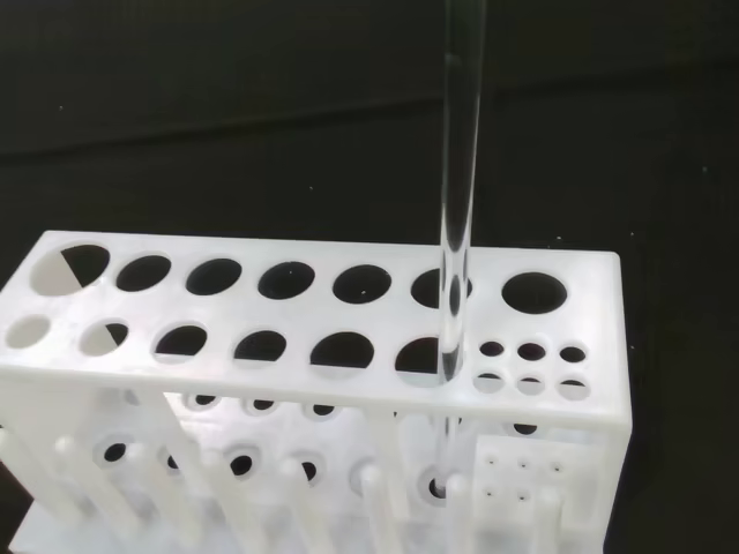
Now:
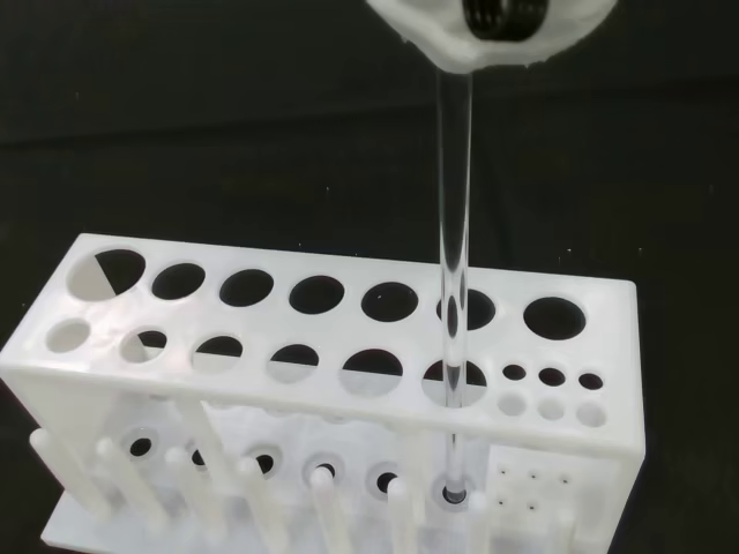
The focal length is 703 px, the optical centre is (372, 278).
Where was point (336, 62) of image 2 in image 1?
[316, 66]
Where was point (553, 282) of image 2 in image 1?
[533, 256]
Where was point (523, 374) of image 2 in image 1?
[501, 350]
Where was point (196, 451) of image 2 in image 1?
[170, 457]
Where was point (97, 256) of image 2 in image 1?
[63, 253]
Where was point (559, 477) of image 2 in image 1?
[549, 465]
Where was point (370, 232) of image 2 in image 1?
[351, 229]
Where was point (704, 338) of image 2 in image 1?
[698, 320]
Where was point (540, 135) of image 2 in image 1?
[524, 127]
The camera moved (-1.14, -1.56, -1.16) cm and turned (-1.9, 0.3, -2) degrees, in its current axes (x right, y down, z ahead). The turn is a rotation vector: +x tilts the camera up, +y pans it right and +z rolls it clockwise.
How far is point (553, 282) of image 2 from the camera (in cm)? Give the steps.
In image 1: (533, 256)
Lens distortion: small
Corrected for the turn = (533, 256) rotated by (1.9, -0.3, 2) degrees = (530, 238)
Shift in y = 238 - 282 = -44 px
Pixels from centre = 238 - 278 = -40 px
Depth = (focal length * move down - pixels from centre * move ahead) / shift = (703 * (-1.56) - (-40) * (-1.16)) / (-44) = (-1096.68 - 46.4) / (-44) = -1143.08 / (-44) = 26.0 cm
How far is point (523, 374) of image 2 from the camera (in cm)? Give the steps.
In image 1: (501, 350)
Lens distortion: small
Corrected for the turn = (501, 350) rotated by (1.9, -0.3, 2) degrees = (495, 331)
Shift in y = 331 - 374 = -43 px
Pixels from centre = 331 - 278 = 53 px
Depth = (focal length * move down - pixels from centre * move ahead) / shift = (703 * (-1.56) - 53 * (-1.16)) / (-43) = (-1096.68 - (-61.48)) / (-43) = -1035.2 / (-43) = 24.1 cm
